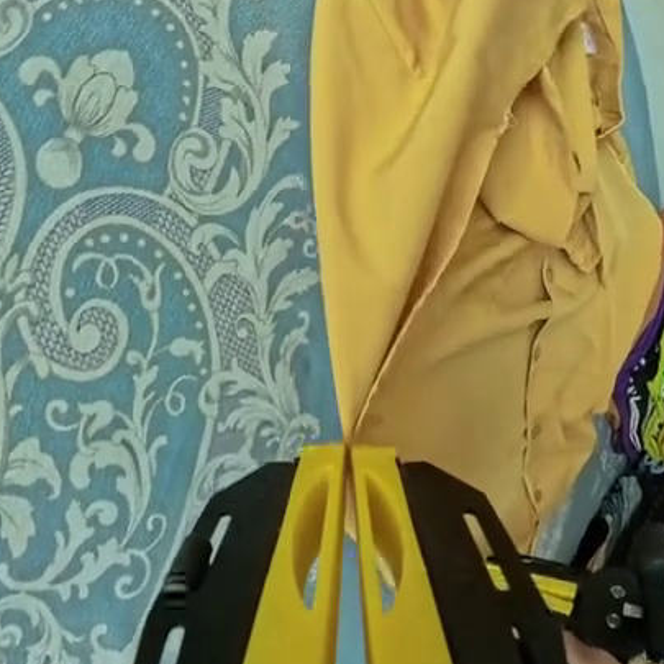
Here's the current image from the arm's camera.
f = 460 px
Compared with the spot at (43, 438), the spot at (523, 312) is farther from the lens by 10 inches.
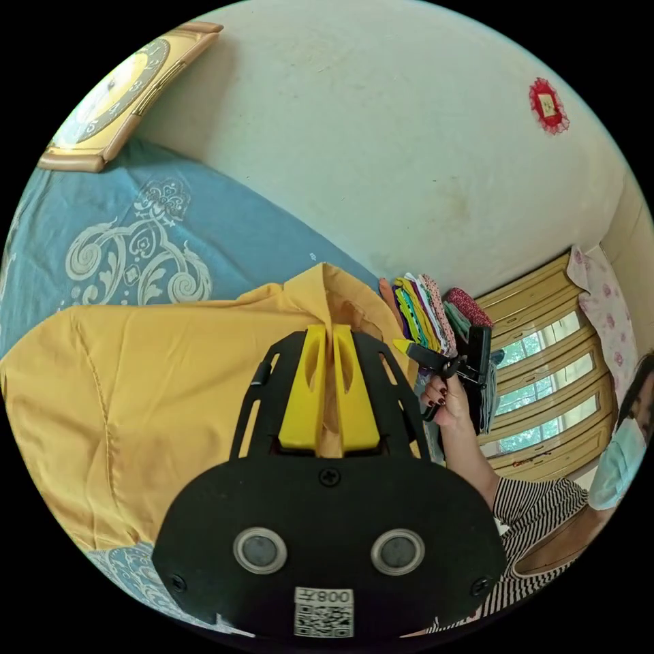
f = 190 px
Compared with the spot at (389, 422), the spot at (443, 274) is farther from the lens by 37 inches.
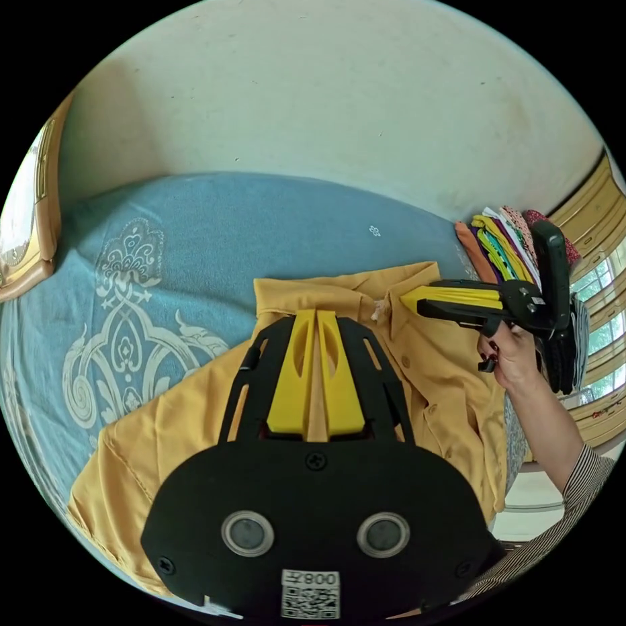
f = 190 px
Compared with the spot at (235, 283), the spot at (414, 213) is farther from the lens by 9 inches.
